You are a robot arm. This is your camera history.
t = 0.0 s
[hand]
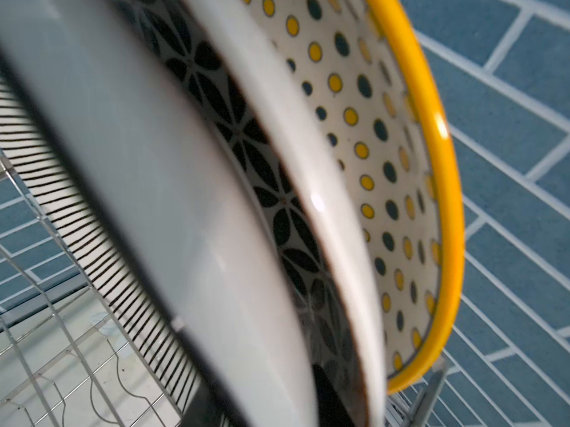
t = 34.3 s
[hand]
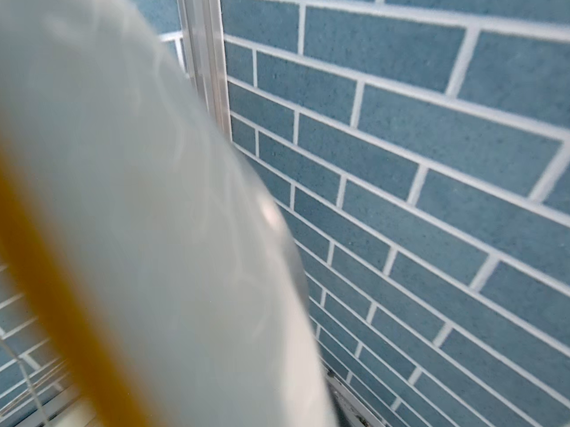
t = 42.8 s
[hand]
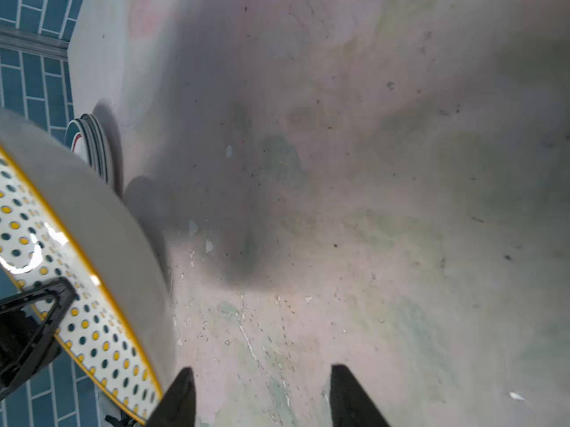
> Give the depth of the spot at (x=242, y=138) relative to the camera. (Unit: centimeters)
25.2 centimetres.
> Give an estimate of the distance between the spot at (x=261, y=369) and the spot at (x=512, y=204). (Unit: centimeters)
21.2 centimetres.
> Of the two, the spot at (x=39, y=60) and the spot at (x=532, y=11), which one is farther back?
The spot at (x=39, y=60).
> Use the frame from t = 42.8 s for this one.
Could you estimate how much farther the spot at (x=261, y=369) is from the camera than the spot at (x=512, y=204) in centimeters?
12.2 centimetres.
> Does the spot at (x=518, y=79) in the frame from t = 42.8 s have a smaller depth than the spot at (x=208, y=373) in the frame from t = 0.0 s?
Nope.
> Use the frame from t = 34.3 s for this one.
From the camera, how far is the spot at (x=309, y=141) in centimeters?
30.6 centimetres.
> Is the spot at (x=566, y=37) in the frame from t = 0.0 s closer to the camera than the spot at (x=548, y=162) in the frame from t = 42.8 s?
Nope.
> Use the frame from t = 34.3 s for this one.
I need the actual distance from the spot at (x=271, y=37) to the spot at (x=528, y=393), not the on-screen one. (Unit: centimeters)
35.3 centimetres.
